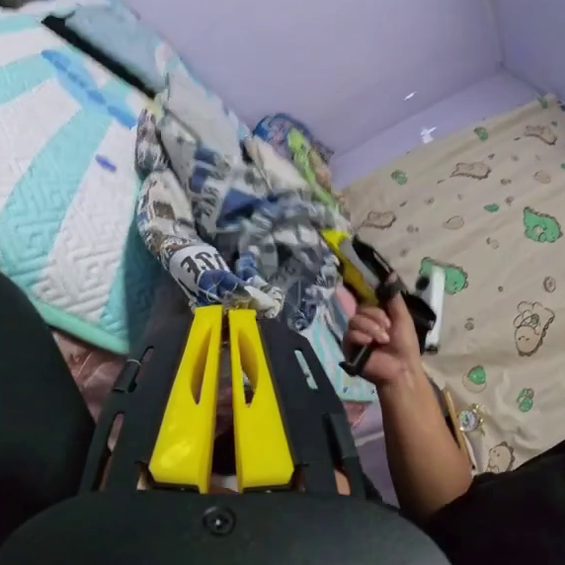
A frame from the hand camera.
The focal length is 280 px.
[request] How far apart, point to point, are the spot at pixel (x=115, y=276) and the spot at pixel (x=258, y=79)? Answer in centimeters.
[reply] 196.5 centimeters
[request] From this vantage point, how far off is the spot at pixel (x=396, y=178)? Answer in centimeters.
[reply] I'd estimate 186.7 centimeters.
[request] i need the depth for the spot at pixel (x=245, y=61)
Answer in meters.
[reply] It's about 1.541 meters away.
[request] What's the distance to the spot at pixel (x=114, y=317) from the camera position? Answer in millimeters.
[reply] Somewhere near 295 millimeters.
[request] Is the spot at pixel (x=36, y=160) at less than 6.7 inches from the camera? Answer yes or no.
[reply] no
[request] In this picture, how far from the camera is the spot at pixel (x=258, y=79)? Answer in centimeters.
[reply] Roughly 166.8 centimeters from the viewpoint.
